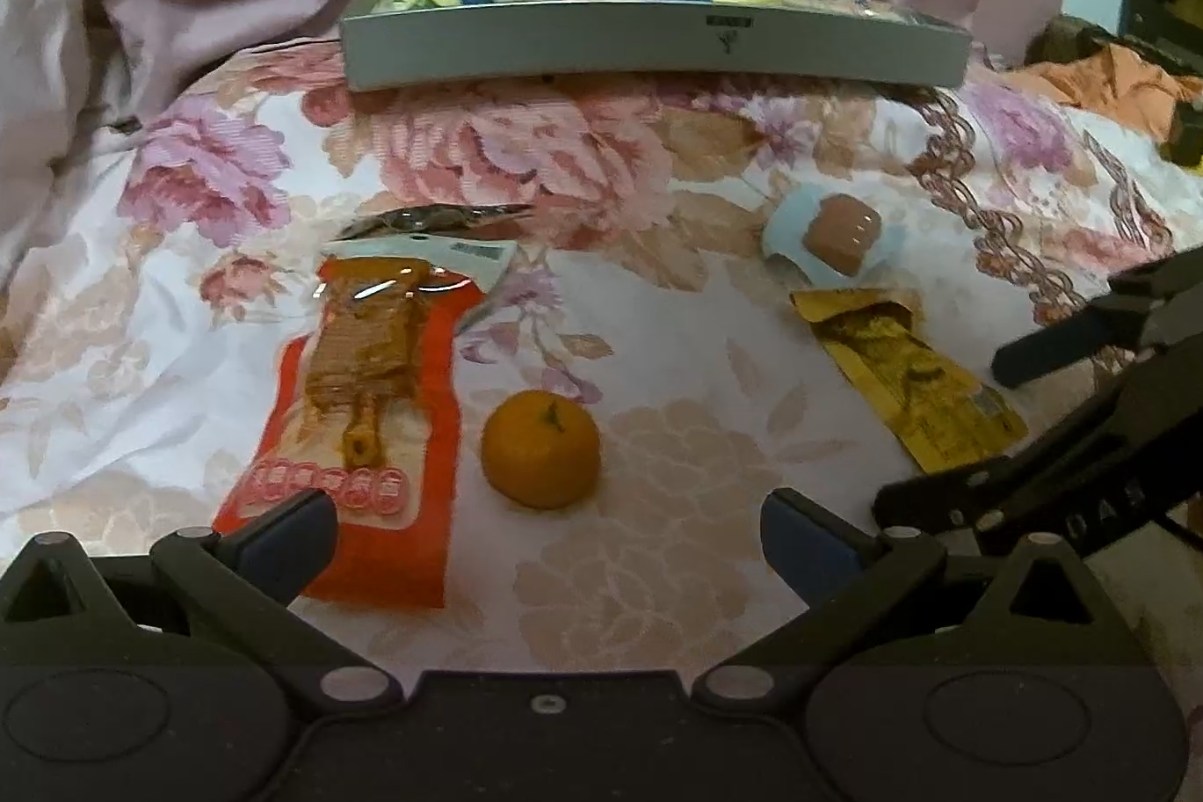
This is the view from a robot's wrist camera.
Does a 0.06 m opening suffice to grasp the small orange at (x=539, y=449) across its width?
yep

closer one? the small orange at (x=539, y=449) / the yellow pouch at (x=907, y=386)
the small orange

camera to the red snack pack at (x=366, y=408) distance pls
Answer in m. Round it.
0.19 m

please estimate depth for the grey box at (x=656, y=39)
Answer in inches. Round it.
11 in

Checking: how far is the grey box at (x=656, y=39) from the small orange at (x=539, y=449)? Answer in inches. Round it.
8 in

